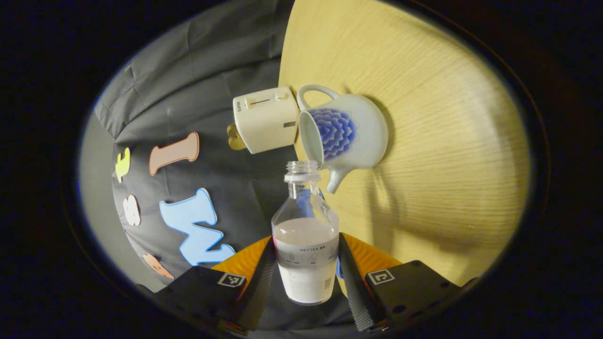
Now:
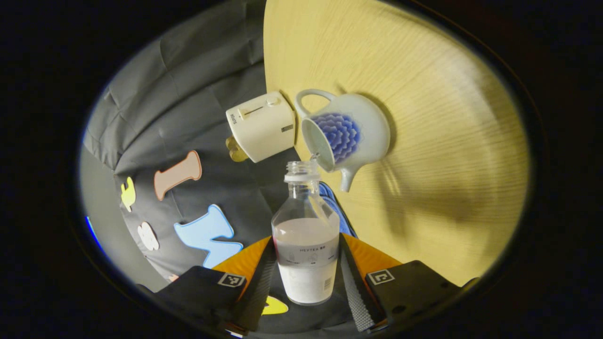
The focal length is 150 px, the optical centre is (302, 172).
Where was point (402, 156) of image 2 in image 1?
[397, 165]
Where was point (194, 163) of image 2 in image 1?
[193, 144]
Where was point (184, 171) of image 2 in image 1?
[181, 150]
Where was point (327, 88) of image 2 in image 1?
[334, 87]
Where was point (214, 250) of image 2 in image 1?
[193, 234]
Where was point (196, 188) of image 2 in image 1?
[189, 169]
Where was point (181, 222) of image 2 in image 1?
[167, 201]
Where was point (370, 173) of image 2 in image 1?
[361, 181]
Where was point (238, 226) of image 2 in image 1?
[223, 214]
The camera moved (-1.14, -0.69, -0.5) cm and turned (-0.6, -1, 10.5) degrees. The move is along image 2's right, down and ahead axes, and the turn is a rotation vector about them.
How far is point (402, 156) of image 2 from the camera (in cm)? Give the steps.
Match in image 1: (397, 165)
Lens distortion: too large to triangulate
Depth: about 13.0 cm
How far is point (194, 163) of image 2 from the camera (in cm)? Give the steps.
Match in image 1: (193, 144)
Lens distortion: too large to triangulate
Depth: about 53.2 cm
